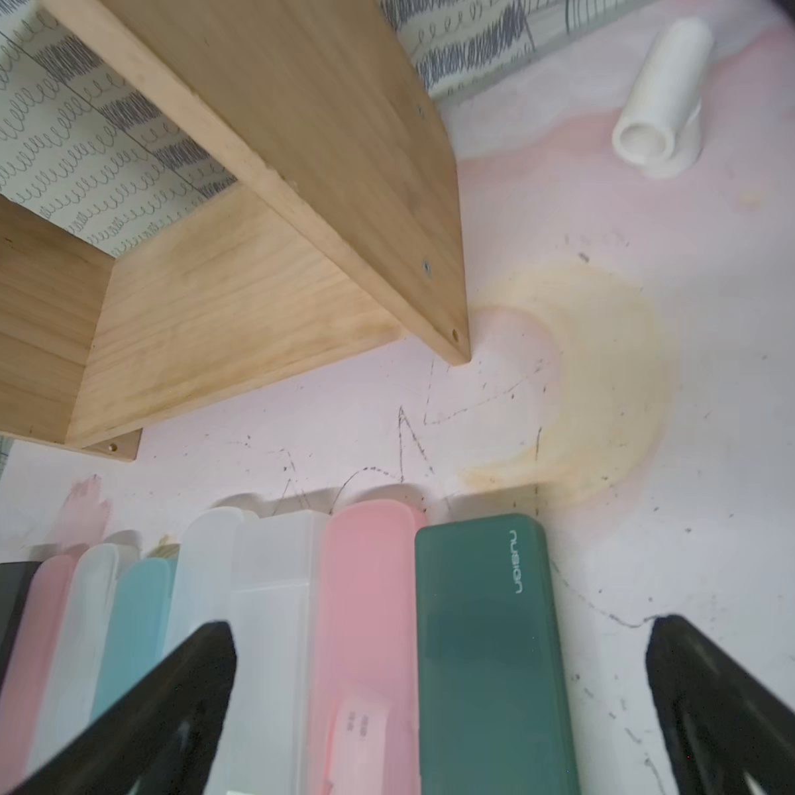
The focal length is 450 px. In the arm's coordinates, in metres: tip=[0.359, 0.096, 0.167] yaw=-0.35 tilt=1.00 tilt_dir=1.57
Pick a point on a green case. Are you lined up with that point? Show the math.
Green case: pixel (497, 743)
Going straight down, the gripper lands at: (587, 630)
Offset right in the picture: about -0.042 m
Offset up in the picture: about -0.044 m
Picture right, in the arm's axes = (cos(yaw), sin(yaw)) = (cos(-0.35), sin(-0.35)) = (0.939, -0.343)
Picture up, in the arm's axes = (-sin(yaw), cos(yaw)) = (0.343, 0.939)
Move = offset right * picture right + offset up * picture up = -0.042 * (0.939, -0.343) + (-0.044) * (0.343, 0.939) = (-0.055, -0.027) m
New position = tip + move = (0.359, 0.096) + (-0.055, -0.027) = (0.304, 0.069) m
Distance to move = sqrt((-0.055)^2 + (-0.027)^2) = 0.061 m
Lined up (within 0.02 m)? 0.061 >= 0.02, so no
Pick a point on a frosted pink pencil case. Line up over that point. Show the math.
Frosted pink pencil case: pixel (365, 721)
Going straight down, the gripper lands at: (587, 630)
Offset right in the picture: about -0.126 m
Offset up in the picture: about -0.045 m
Picture right, in the arm's axes = (cos(yaw), sin(yaw)) = (cos(-0.35), sin(-0.35)) = (0.939, -0.343)
Picture up, in the arm's axes = (-sin(yaw), cos(yaw)) = (0.343, 0.939)
Move = offset right * picture right + offset up * picture up = -0.126 * (0.939, -0.343) + (-0.045) * (0.343, 0.939) = (-0.134, 0.001) m
New position = tip + move = (0.359, 0.096) + (-0.134, 0.001) = (0.225, 0.097) m
Distance to move = sqrt((-0.134)^2 + 0.001^2) = 0.134 m
Already lined up (within 0.02 m)? 0.134 >= 0.02, so no
